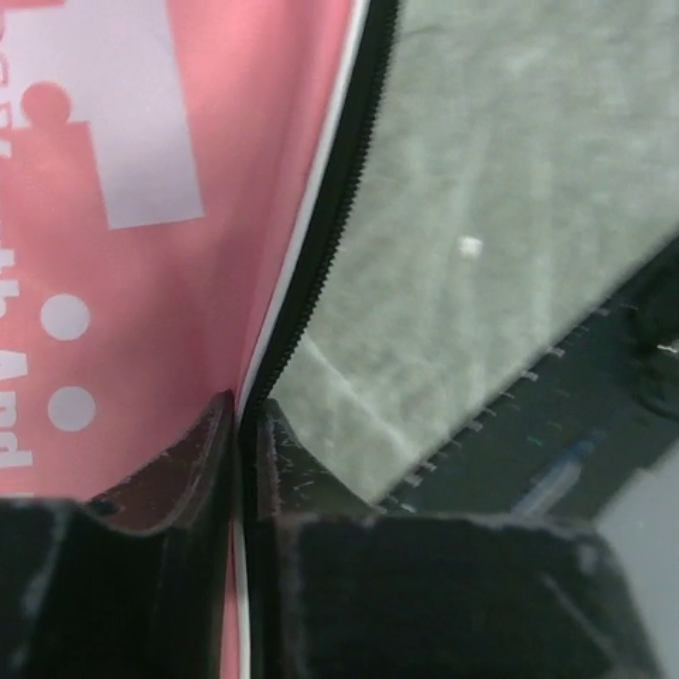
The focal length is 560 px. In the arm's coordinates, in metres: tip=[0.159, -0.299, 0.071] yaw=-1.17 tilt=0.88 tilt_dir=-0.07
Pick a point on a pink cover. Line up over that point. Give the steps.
Pink cover: pixel (64, 180)
Going straight down, the gripper lands at: (193, 381)
Offset right in the picture ≈ -0.038 m
Offset up in the picture ≈ 0.065 m
Picture right, in the arm's axes = (cos(yaw), sin(yaw)) = (cos(-1.17), sin(-1.17)) = (0.390, -0.921)
Picture up, in the arm's axes = (-sin(yaw), cos(yaw)) = (0.921, 0.390)
Move = offset right · picture right + offset up · picture up = -0.038 · (0.390, -0.921) + 0.065 · (0.921, 0.390) = (0.045, 0.060) m
Target = tip + move = (0.159, -0.299) + (0.045, 0.060) = (0.204, -0.239) m
Distance to move = √(0.045² + 0.060²) = 0.075 m
Lined up before moving (within 0.02 m)? 0.075 ≥ 0.02, so no
